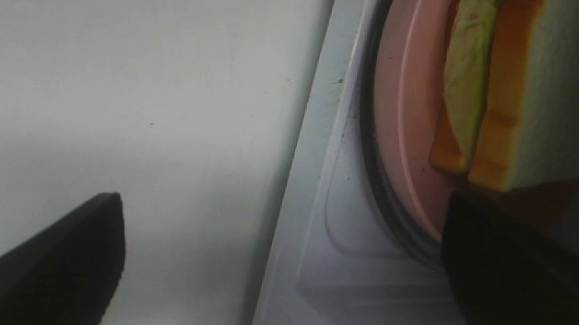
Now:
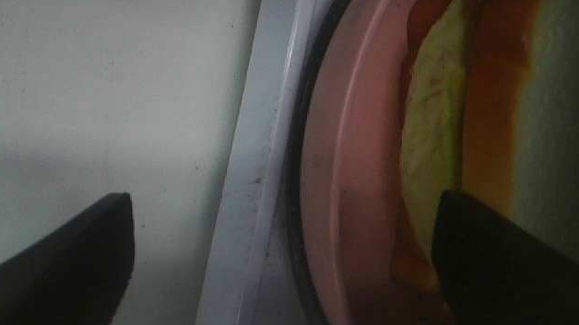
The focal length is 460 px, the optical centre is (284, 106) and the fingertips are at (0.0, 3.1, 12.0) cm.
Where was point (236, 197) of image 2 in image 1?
[322, 94]
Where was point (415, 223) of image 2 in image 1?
[451, 118]
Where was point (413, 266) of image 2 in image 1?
[446, 155]
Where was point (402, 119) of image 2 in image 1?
[448, 43]
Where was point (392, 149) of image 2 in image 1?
[438, 66]
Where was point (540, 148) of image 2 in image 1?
[548, 65]
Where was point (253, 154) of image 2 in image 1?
[336, 63]
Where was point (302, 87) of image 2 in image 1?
[376, 21]
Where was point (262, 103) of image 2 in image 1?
[345, 28]
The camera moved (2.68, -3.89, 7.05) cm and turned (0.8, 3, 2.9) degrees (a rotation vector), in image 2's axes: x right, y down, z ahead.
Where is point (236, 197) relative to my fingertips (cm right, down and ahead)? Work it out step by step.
Match in image 1: (322, 94)
Lens distortion: small
Corrected for the turn = (322, 94) rotated by (-0.8, -3, -2.9) degrees = (297, 99)
Shift in y = 99 - 197 = -98 px
Pixels from centre = 99 - 106 = -7 px
Depth = (focal length * move down - pixels from centre * move ahead) / shift = (460 * (-3.89) - (-7) * 7.05) / (-98) = (-1789.4 - (-49.35)) / (-98) = -1740.05 / (-98) = 17.8 cm
Right of the camera = (x - centre x) * depth / focal length = (236 - 284) * 17.8 / 460 = -1.9 cm
Down from the camera = (y - centre y) * depth / focal length = (197 - 106) * 17.8 / 460 = 3.5 cm
Offset = (right, down, depth) - fingertips = (-1.9, 3.5, 17.8) - (0.0, 3.1, 12.0) = (-1.9, 0.4, 5.8) cm
Between the fingers? no
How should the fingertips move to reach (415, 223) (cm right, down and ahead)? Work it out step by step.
Match in image 1: (451, 118)
Lens distortion: small
Corrected for the turn = (451, 118) rotated by (-0.8, -3, -2.9) degrees = (425, 116)
Shift in y = 116 - 223 = -107 px
Pixels from centre = 116 - 106 = 10 px
Depth = (focal length * move down - pixels from centre * move ahead) / shift = (460 * (-3.89) - 10 * 7.05) / (-107) = (-1789.4 - 70.5) / (-107) = -1859.9 / (-107) = 17.4 cm
Right of the camera = (x - centre x) * depth / focal length = (415 - 284) * 17.4 / 460 = 5.0 cm
Down from the camera = (y - centre y) * depth / focal length = (223 - 106) * 17.4 / 460 = 4.4 cm
Offset = (right, down, depth) - fingertips = (5.0, 4.4, 17.4) - (0.0, 3.1, 12.0) = (5.0, 1.3, 5.4) cm
Between the fingers? no
